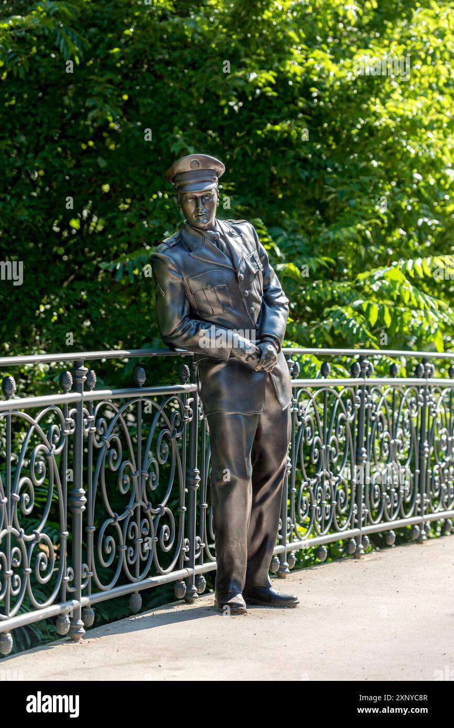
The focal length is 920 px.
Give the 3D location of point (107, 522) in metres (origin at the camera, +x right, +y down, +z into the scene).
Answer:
(-0.62, 0.82, 4.77)

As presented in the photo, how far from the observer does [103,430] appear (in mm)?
4742

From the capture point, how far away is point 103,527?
4.74m

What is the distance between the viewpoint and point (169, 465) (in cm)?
955

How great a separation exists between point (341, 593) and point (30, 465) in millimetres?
2245

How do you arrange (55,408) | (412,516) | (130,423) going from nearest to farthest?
(55,408) < (412,516) < (130,423)

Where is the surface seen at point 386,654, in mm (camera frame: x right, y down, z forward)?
(731, 1333, 4230)

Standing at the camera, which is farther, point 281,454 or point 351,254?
point 351,254

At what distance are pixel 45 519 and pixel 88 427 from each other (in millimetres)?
533

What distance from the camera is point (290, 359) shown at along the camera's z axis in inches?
324

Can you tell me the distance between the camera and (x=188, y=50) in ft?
32.6

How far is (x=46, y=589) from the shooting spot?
8.64 metres

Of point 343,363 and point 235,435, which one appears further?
point 343,363

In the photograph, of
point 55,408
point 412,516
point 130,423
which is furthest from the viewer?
point 130,423

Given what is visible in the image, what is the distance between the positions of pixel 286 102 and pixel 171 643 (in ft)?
24.6

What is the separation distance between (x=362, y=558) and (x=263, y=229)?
381cm

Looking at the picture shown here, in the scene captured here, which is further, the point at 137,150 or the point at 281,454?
the point at 137,150

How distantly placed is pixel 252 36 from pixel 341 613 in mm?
6735

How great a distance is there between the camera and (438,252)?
1167 cm

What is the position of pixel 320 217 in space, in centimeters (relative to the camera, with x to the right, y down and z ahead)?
(108, -171, 1073)

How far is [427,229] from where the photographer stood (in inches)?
439

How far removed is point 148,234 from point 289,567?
181 inches

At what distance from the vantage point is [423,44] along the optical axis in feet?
35.8
